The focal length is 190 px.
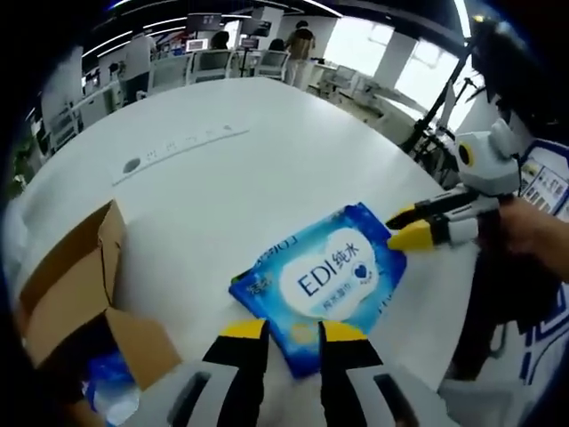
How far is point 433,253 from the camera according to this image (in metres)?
0.278

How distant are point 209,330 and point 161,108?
63.0 centimetres

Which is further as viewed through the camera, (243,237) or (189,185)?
(189,185)

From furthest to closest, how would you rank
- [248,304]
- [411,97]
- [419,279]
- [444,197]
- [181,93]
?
[411,97]
[181,93]
[419,279]
[444,197]
[248,304]

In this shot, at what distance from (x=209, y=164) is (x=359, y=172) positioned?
0.920ft

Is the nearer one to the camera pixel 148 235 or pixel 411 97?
pixel 148 235

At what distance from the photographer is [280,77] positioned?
2158mm

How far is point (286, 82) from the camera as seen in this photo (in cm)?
226.3

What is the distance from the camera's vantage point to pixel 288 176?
0.287 metres

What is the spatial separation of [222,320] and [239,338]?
0.098 m

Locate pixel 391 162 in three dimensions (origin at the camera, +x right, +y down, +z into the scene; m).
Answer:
(0.259, -0.187, 0.425)

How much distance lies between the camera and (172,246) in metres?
0.182

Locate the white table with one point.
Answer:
(223, 169)

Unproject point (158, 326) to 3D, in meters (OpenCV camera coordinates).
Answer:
(-0.134, 0.093, 0.132)

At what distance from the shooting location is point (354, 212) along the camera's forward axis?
0.210 metres

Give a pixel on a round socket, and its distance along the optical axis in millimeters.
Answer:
(178,142), 285 millimeters

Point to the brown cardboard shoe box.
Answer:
(75, 284)

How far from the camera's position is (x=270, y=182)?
0.887 feet

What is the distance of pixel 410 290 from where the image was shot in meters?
0.223

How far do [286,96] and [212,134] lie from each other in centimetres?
40.2
